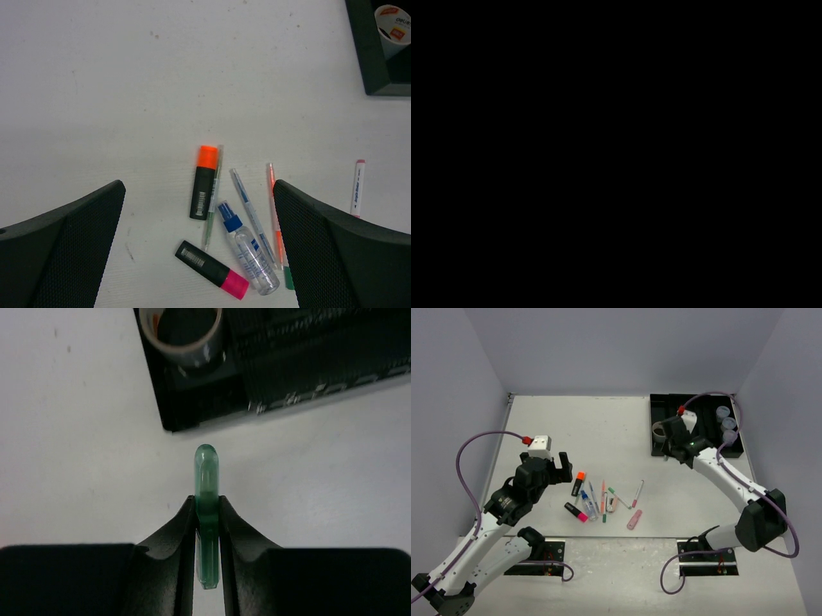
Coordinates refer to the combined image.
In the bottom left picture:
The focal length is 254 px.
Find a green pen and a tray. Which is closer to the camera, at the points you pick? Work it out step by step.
Green pen: pixel (206, 468), depth: about 14.1 cm
Tray: pixel (199, 411), depth: about 28.6 cm
Depths: 14.1 < 28.6
Answer: green pen
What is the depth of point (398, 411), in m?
0.263
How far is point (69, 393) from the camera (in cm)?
31.7
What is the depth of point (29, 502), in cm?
33.7
